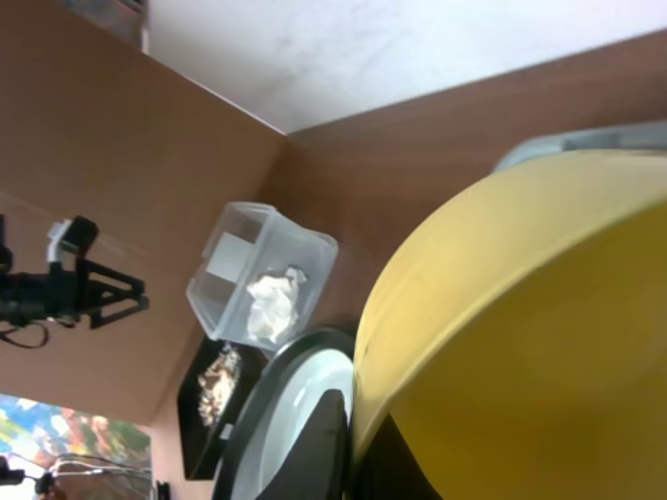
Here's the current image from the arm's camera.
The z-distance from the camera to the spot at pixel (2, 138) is 36.3 in.
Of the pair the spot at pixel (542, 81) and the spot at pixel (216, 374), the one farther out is the spot at pixel (216, 374).
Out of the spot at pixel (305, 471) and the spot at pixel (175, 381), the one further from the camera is the spot at pixel (175, 381).
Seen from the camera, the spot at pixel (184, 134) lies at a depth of 41.8 in.
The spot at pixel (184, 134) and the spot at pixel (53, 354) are 23.1 in apart.
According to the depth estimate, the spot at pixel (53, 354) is 41.2 in from the camera.
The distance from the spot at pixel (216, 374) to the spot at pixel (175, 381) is 14.3 in.
